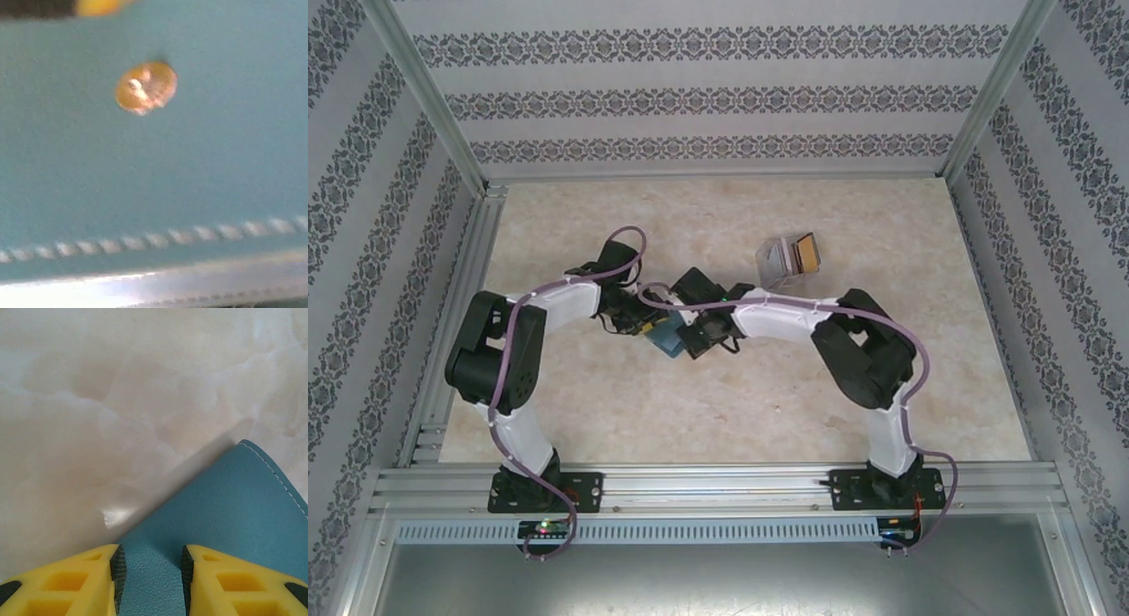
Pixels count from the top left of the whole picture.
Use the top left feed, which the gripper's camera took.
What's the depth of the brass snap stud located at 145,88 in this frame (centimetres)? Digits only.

7

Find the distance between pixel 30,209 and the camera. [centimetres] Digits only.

6

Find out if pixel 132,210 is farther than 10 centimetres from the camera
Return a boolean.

false

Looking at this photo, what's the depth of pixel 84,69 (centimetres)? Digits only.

7

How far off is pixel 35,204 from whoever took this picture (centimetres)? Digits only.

6

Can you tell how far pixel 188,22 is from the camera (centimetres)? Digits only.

7

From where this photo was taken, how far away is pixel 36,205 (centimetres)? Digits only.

6

